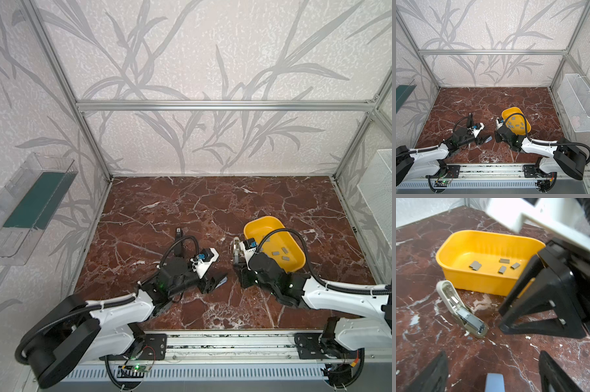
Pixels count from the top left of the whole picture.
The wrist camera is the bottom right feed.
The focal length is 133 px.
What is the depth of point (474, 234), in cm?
35.8
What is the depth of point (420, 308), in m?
0.259
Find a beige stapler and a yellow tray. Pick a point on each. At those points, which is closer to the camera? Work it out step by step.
Beige stapler: pixel (462, 310), depth ~ 23.3 cm
Yellow tray: pixel (460, 240), depth ~ 35.4 cm
Comparison: 23.3 < 35.4
Closer: beige stapler
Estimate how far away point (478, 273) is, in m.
0.240
